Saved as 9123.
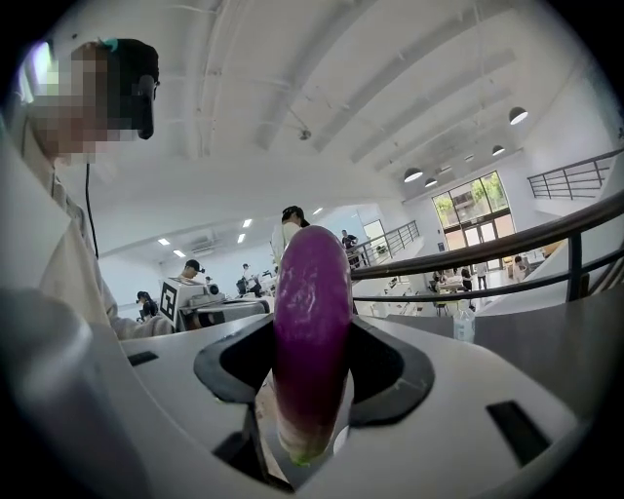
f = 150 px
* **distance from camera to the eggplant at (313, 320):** 0.08 meters
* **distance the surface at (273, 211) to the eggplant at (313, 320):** 2.68 meters
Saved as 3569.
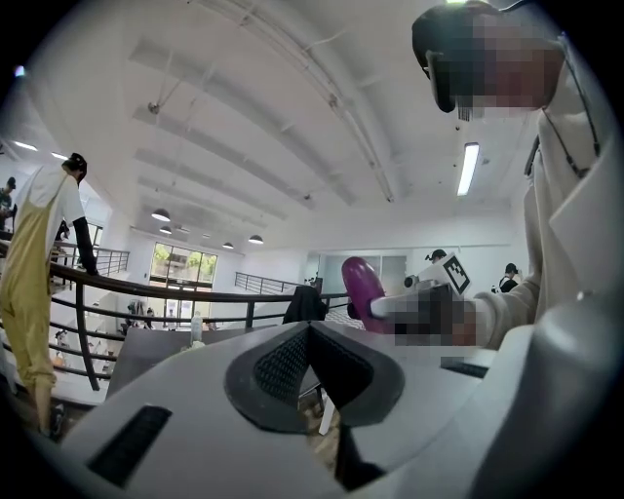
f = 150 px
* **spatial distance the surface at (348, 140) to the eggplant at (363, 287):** 2.93 meters
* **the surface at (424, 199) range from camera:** 2.93 meters
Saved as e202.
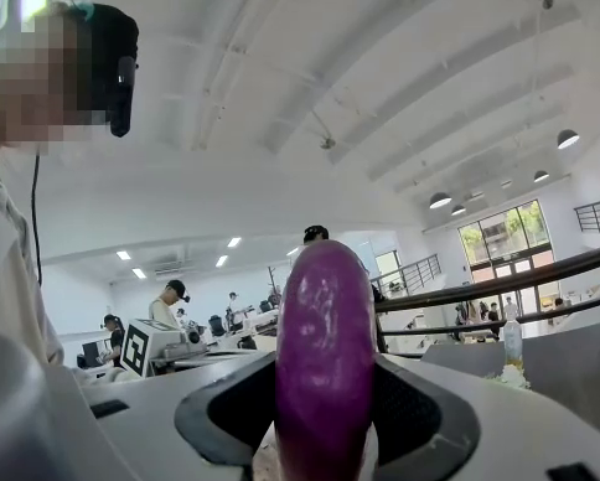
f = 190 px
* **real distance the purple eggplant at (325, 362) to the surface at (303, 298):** 0.03 meters
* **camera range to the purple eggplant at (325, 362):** 0.07 meters
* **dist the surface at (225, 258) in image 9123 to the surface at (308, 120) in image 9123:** 5.54 meters
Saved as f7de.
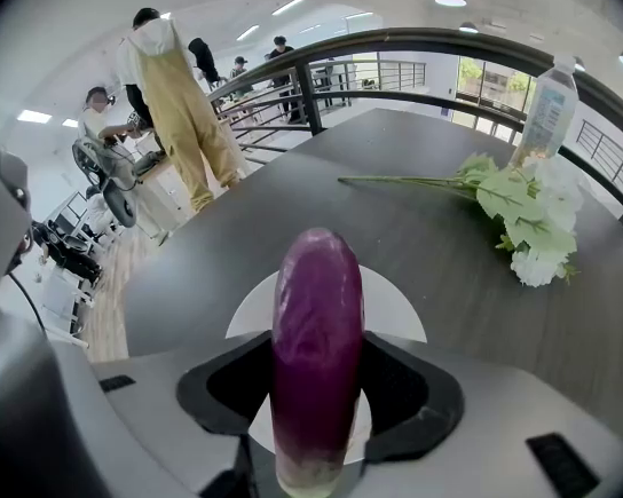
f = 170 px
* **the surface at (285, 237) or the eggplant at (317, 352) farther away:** the surface at (285, 237)
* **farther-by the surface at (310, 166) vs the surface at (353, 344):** 0.20 meters
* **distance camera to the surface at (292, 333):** 0.08 meters
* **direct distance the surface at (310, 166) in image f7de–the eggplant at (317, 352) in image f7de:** 0.28 meters
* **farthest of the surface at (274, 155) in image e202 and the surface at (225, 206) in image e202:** the surface at (274, 155) in image e202
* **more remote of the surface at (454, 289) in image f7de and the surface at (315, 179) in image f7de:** the surface at (315, 179) in image f7de
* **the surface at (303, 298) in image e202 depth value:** 0.09 meters
